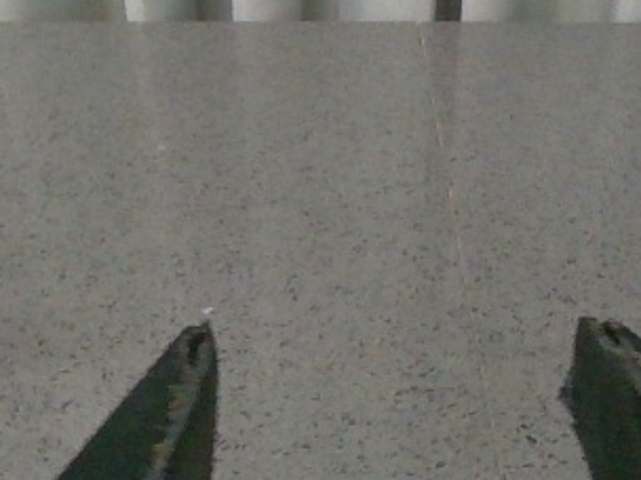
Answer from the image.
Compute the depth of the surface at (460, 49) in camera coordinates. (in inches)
The depth is 22.8 in.
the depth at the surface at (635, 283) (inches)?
I'd say 14.4 in.
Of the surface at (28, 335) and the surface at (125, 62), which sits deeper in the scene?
The surface at (125, 62) is further.
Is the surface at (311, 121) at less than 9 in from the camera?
No.
